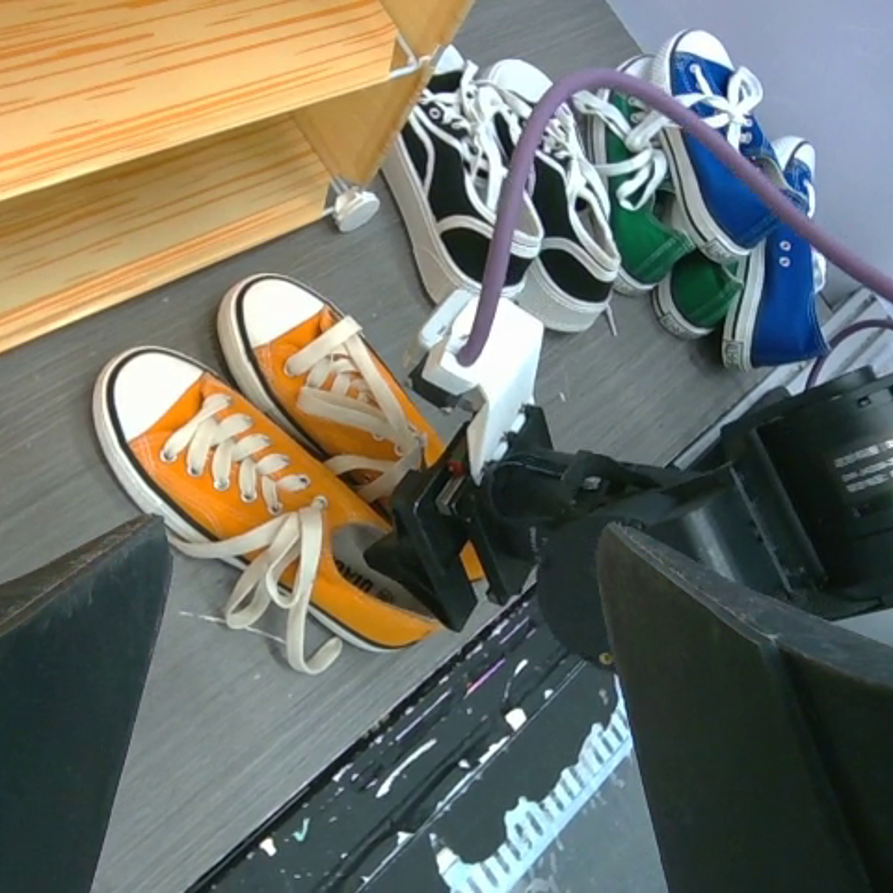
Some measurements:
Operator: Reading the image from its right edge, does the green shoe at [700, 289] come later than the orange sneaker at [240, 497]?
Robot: No.
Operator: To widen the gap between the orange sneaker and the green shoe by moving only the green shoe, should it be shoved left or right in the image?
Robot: Right.
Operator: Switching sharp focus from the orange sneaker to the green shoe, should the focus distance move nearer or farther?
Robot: Farther.
